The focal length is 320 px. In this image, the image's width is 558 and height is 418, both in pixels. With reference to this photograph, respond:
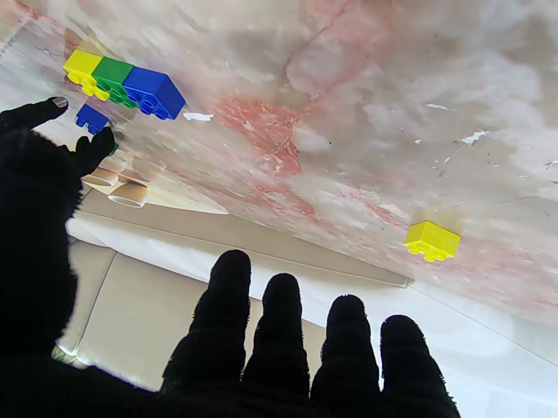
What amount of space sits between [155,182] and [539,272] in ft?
1.84

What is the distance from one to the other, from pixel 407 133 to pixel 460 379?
1.384 feet

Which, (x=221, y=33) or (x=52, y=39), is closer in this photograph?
(x=221, y=33)

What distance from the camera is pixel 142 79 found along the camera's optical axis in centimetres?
22.5

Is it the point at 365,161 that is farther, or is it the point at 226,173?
the point at 226,173

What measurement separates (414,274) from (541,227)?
0.826 ft

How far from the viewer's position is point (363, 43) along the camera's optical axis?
138 mm

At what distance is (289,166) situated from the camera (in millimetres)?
286

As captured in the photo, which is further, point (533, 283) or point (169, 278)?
point (169, 278)

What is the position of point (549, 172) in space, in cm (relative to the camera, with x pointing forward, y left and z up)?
(16.4, -13.4, 1.8)

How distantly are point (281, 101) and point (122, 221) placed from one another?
25.21 inches

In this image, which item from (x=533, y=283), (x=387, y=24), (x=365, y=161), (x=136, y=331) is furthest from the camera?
(x=136, y=331)

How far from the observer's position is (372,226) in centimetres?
34.2

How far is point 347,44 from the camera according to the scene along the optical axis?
0.14 metres

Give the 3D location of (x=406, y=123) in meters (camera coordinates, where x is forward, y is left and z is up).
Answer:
(0.175, -0.067, 0.045)

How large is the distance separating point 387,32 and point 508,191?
0.409 feet

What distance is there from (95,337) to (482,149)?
2.361ft

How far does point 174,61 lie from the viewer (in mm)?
206

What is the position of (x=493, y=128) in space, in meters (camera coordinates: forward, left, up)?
(0.153, -0.099, 0.037)

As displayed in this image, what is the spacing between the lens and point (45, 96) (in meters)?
0.39

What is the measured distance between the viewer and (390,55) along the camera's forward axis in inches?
5.47

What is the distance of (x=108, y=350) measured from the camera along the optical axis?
0.60 m

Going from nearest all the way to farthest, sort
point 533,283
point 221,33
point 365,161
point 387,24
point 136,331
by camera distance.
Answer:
1. point 387,24
2. point 221,33
3. point 365,161
4. point 533,283
5. point 136,331
